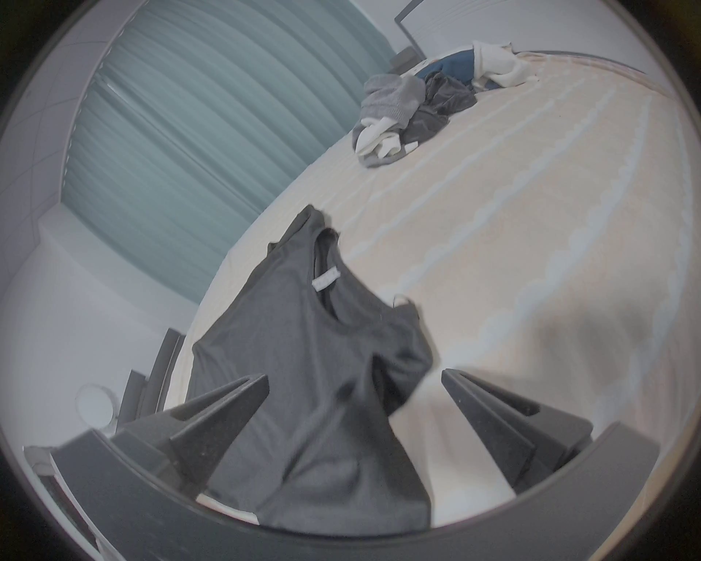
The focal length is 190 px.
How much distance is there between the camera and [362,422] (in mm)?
102

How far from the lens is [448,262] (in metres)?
0.14

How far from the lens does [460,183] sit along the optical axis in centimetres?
17.1

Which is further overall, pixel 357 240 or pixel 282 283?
pixel 282 283

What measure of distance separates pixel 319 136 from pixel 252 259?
1155 millimetres

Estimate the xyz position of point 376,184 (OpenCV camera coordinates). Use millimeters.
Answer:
(44, -156, 288)

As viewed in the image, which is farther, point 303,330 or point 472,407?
point 303,330

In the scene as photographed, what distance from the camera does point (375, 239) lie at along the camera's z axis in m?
0.21

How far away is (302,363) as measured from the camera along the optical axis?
0.17 m

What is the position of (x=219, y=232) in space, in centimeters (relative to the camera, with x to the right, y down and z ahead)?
(-120.3, -44.6, 150.9)

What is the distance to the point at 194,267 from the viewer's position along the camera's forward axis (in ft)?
5.62

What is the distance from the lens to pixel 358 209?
0.28 metres

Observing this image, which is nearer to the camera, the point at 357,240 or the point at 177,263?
the point at 357,240

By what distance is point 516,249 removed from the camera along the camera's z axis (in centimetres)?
10.4

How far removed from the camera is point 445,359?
0.10m

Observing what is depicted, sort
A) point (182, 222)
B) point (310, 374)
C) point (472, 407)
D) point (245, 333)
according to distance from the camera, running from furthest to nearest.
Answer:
point (182, 222) > point (245, 333) > point (310, 374) > point (472, 407)

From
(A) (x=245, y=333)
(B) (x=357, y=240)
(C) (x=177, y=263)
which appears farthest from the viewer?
(C) (x=177, y=263)

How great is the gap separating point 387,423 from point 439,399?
0.117ft

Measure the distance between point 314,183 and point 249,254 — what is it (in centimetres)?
35.0

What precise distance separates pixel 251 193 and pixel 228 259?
604 mm

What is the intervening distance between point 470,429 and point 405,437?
0.126ft

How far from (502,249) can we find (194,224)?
2076mm

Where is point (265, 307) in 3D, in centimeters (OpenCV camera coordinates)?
(-13.8, 4.5, 29.5)
